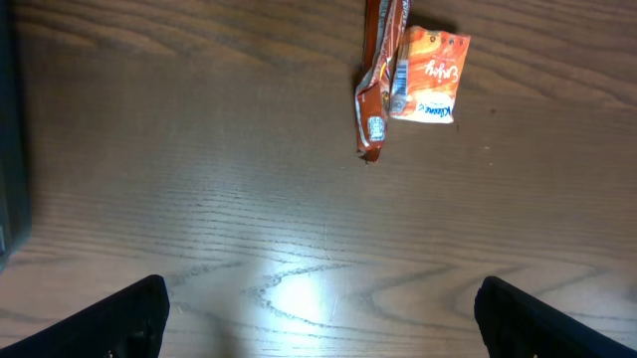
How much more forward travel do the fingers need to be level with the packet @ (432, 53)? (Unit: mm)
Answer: approx. 204 millimetres
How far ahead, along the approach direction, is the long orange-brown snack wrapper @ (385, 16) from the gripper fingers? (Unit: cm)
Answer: approx. 20.6 centimetres
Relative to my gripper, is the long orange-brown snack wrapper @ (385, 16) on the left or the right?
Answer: right
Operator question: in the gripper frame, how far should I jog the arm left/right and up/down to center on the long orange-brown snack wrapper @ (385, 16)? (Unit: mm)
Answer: 49 millimetres to the right / 76 millimetres up
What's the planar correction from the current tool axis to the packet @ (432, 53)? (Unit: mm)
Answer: 89 millimetres to the right / 50 millimetres up
